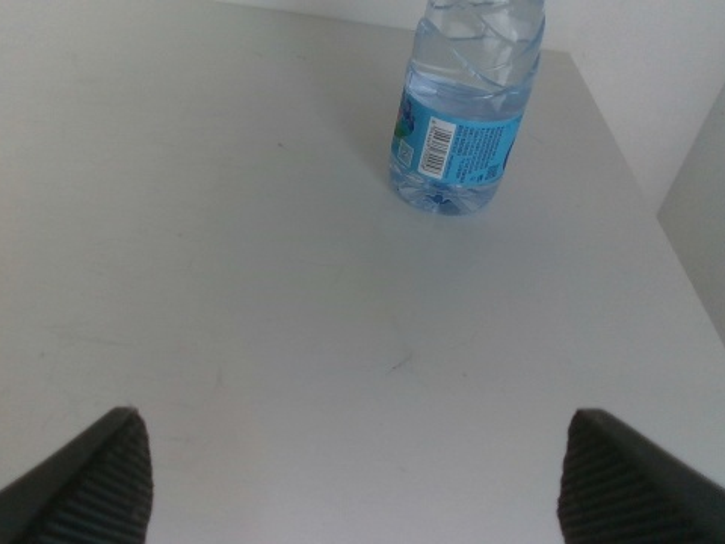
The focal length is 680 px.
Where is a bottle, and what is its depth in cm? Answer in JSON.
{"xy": [473, 62], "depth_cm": 33.4}
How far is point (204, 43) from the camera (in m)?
0.52
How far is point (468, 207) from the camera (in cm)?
38.6
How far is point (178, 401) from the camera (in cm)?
27.3
